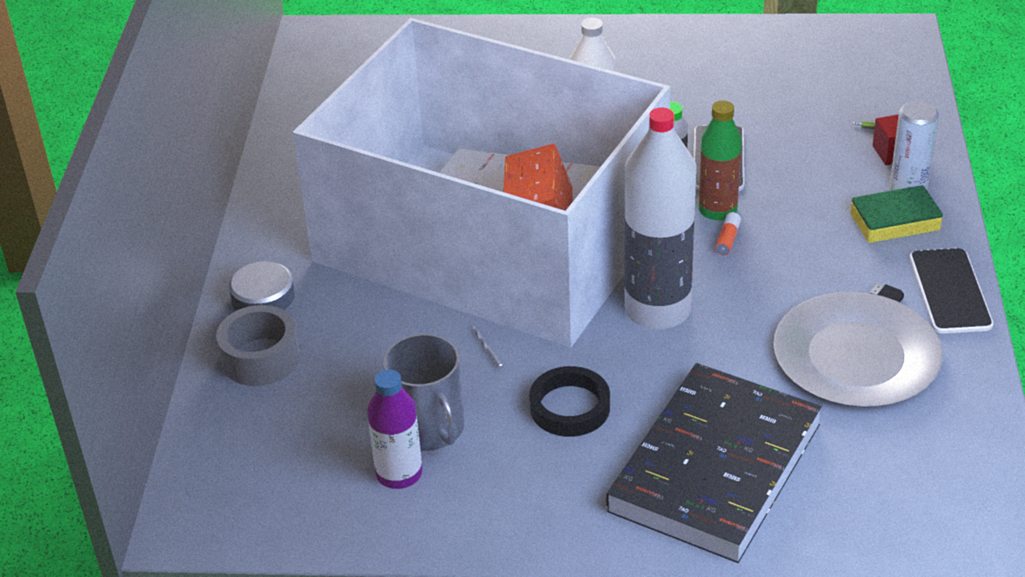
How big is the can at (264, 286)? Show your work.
Physical span ≈ 8.6 cm
Edge pixels: (229, 286), (293, 286)
Apparent span = 293 - 229 = 64 px
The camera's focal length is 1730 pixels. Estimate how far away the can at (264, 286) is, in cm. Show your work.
Depth = focal length * physical span / apparent span = 1730 * 8.6 / 64 = 232.5 cm
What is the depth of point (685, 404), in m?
2.109
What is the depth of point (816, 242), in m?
2.378
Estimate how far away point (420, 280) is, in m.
2.303
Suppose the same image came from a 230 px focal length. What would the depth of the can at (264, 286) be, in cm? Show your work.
Depth = focal length * physical span / apparent span = 230 * 8.6 / 64 = 30.9 cm
